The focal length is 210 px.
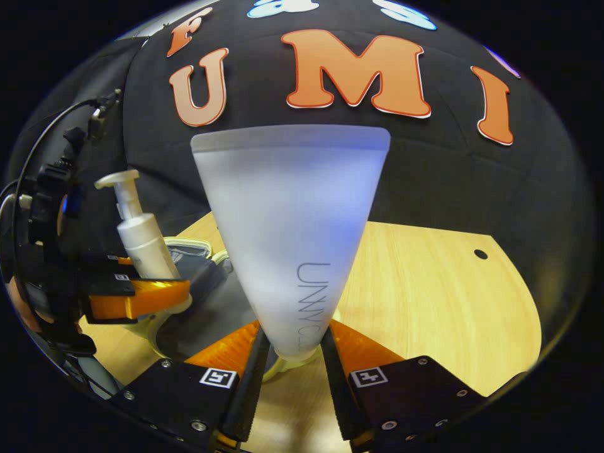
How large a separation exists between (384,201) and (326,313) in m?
0.525

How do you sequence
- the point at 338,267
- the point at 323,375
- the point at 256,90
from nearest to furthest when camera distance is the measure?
the point at 338,267 → the point at 323,375 → the point at 256,90

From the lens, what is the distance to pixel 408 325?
0.283m

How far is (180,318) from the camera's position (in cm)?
28.2

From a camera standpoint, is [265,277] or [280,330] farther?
[280,330]

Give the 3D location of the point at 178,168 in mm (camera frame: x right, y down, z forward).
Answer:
(-415, -230, 570)

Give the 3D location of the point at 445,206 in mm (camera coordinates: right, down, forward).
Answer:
(431, -73, 491)

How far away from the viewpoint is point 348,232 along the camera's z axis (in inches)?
2.36

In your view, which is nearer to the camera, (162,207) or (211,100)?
(211,100)

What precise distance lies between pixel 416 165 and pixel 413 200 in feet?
0.397

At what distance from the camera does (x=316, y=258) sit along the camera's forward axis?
6.3cm

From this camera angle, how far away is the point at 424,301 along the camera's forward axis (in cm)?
32.7

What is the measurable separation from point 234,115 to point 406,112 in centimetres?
44.5

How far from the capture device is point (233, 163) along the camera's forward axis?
4.7cm

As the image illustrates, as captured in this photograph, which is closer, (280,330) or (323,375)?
(280,330)

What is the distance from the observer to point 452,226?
528 mm

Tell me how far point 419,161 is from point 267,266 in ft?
1.730

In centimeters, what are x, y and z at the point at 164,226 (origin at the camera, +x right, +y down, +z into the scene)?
(-52.7, -0.3, 64.7)

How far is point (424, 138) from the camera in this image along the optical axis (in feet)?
1.273

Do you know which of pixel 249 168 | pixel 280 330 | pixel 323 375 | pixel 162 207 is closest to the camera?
pixel 249 168

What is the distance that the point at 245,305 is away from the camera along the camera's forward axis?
347 mm

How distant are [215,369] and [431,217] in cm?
65.2

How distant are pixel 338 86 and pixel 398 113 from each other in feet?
0.517
